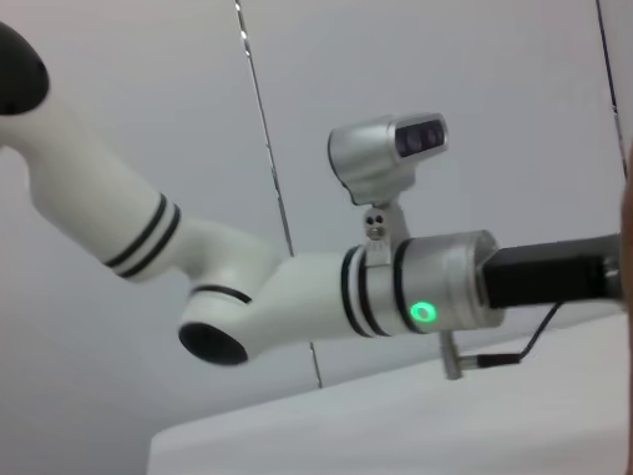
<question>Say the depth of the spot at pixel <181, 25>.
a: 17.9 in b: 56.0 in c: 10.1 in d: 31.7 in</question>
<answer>d</answer>
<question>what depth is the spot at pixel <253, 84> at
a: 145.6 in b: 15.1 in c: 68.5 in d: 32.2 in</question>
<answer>d</answer>
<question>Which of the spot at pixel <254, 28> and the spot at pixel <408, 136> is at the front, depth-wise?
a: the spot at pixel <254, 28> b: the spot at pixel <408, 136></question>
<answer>b</answer>
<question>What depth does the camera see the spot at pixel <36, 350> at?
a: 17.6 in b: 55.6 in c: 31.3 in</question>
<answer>c</answer>
